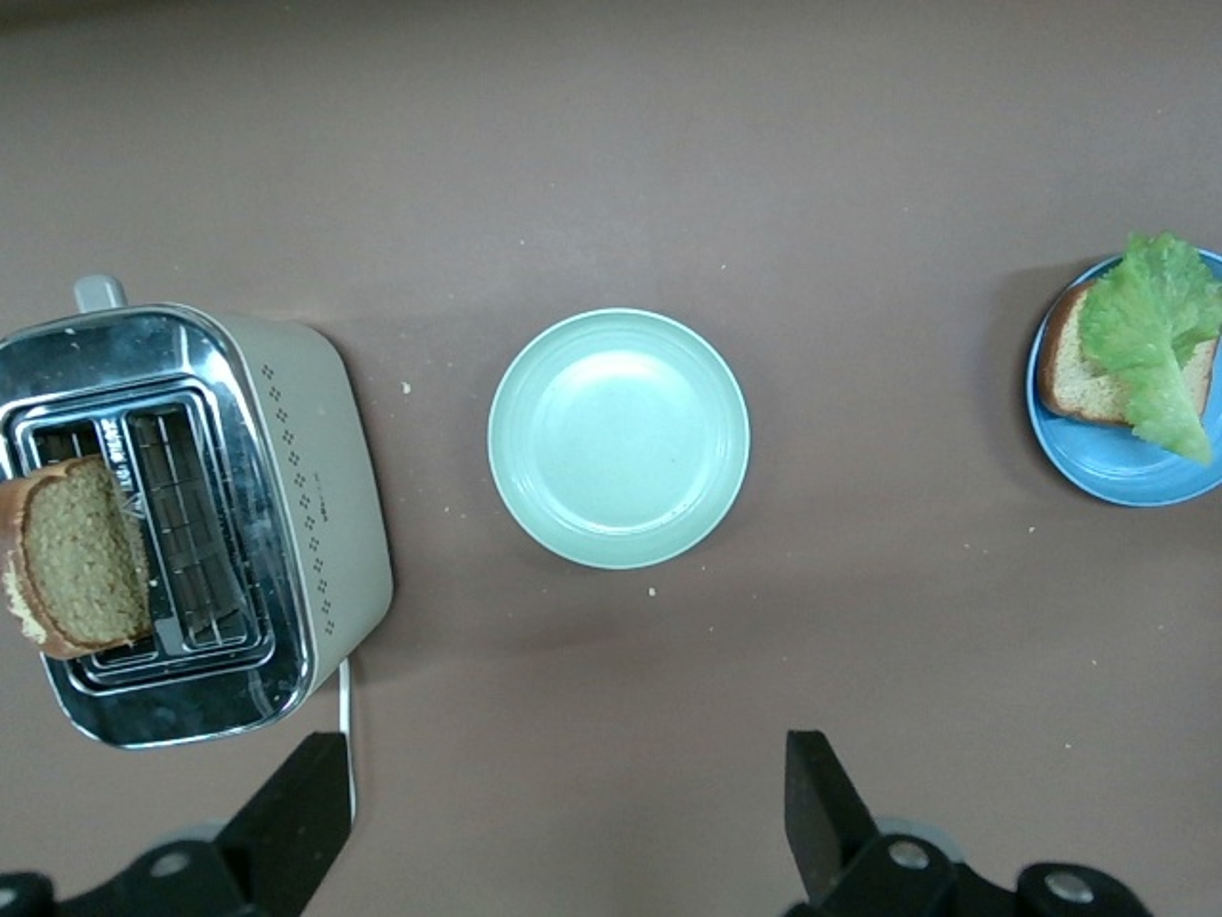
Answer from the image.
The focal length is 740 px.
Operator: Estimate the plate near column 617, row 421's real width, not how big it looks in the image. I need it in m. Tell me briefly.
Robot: Somewhere near 0.199 metres.
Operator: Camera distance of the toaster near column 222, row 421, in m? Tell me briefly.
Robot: Roughly 0.402 metres from the viewpoint.
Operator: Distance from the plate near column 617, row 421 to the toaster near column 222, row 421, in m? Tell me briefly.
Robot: approx 0.280 metres
